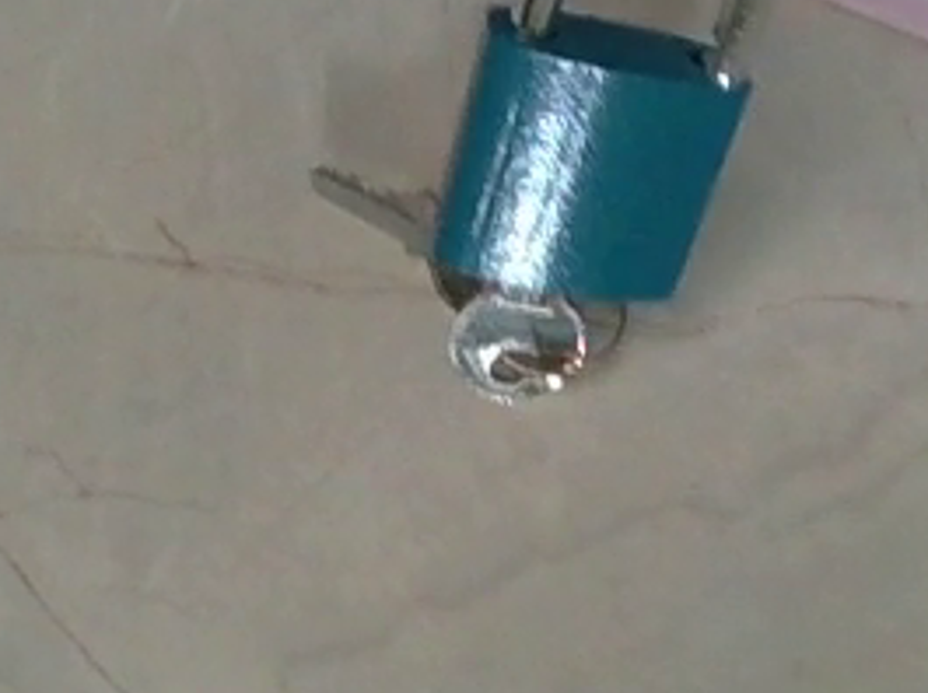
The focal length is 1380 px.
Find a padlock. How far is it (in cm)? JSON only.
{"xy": [597, 120], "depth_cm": 12.1}
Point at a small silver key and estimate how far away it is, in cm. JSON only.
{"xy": [520, 348], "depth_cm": 14.7}
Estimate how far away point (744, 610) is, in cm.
13.6
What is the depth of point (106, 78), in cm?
17.0
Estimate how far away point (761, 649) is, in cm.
13.5
